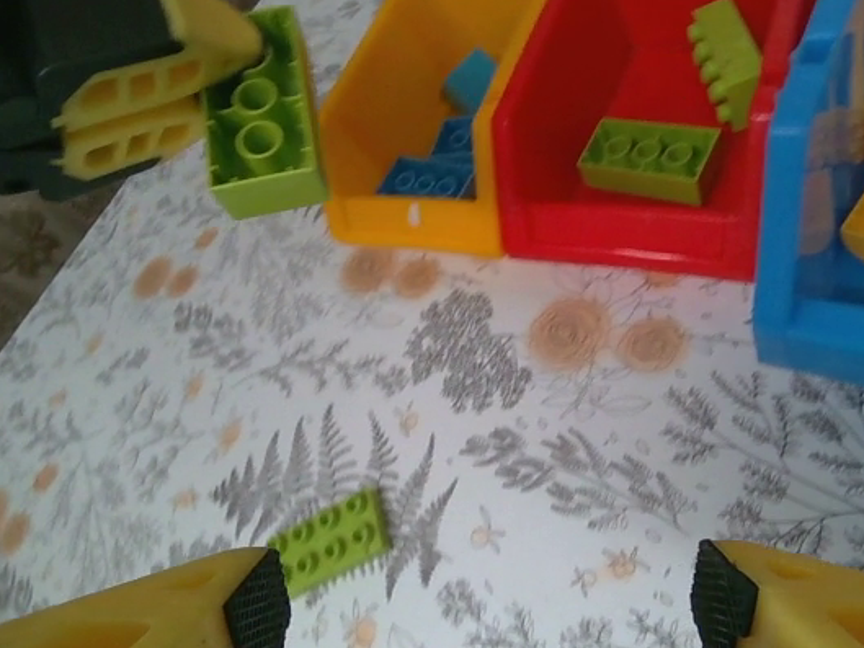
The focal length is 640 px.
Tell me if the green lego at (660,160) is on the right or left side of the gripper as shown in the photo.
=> right
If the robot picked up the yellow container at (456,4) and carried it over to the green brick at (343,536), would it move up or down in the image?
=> down
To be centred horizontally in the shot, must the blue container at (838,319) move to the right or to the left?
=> left
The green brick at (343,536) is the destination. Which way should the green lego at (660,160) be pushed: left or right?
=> left
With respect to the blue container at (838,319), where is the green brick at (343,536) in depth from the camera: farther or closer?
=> farther
